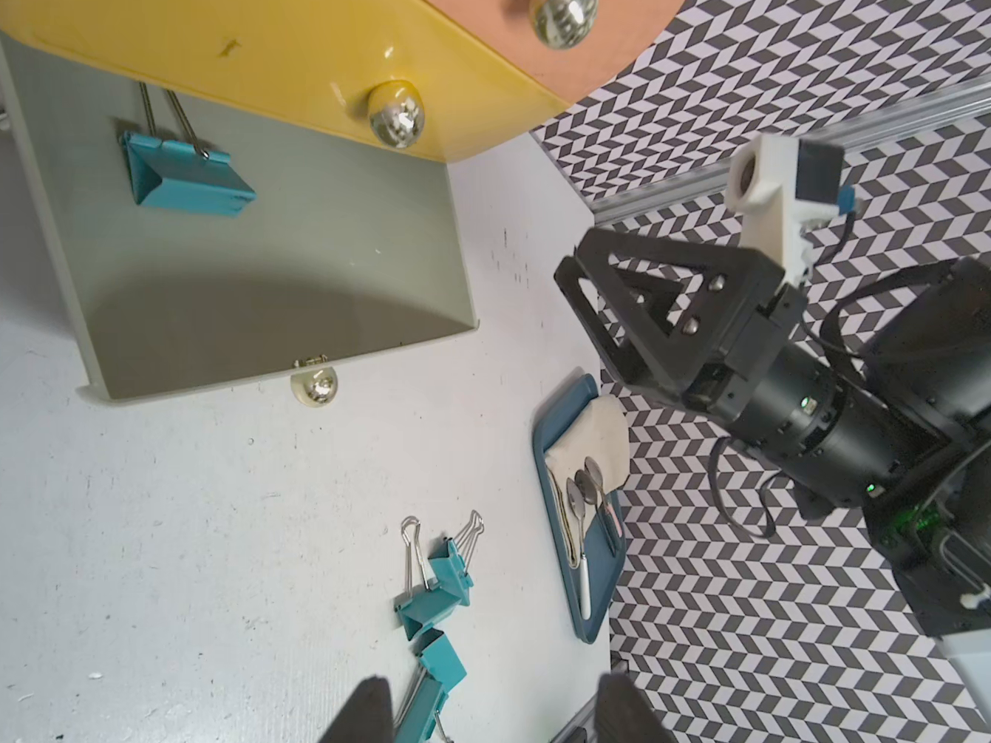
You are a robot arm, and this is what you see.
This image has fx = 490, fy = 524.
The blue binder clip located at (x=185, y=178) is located 9.3 inches from the end effector's fingertips.
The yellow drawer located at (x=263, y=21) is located 6.8 inches from the end effector's fingertips.
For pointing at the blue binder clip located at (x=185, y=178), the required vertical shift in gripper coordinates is up.
